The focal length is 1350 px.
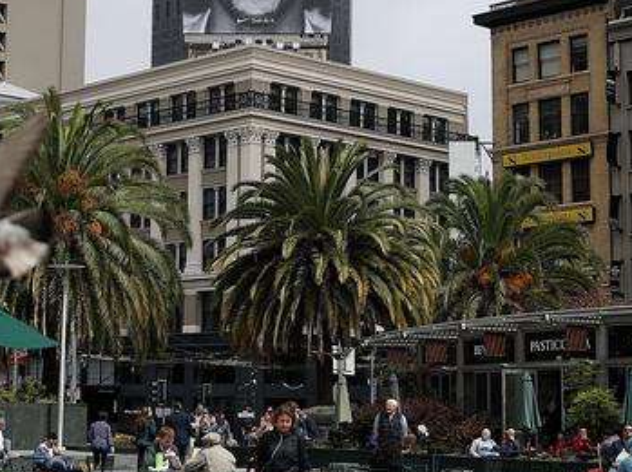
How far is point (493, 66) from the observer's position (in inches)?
2834

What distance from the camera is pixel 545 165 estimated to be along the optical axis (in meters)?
68.8

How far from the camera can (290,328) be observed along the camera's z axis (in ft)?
155

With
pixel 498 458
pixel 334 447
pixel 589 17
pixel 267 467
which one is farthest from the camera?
pixel 589 17

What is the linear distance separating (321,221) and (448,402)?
7.65m

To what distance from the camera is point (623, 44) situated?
218 ft

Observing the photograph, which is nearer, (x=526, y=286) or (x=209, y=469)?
(x=209, y=469)

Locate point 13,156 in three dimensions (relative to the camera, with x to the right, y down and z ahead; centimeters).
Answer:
(-102, -27, 453)

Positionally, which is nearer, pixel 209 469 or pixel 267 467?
pixel 267 467

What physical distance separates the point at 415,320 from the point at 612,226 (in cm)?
2020

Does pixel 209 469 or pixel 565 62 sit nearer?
pixel 209 469

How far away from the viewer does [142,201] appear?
43.9m

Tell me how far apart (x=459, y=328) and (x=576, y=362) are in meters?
4.33

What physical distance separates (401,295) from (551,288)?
8.55 m

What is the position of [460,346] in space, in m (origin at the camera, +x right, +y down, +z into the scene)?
(4.66, 3.56, 43.60)

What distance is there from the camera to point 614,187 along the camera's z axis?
217 feet

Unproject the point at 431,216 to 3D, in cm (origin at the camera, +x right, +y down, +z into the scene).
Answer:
(490, -84, 5724)

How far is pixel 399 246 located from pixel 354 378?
30211mm

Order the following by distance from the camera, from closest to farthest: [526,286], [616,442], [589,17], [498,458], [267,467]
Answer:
[267,467], [616,442], [498,458], [526,286], [589,17]

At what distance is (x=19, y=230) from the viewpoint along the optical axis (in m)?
4.03

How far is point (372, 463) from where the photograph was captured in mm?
20306

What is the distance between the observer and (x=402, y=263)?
155 ft

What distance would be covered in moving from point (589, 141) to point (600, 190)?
2507mm
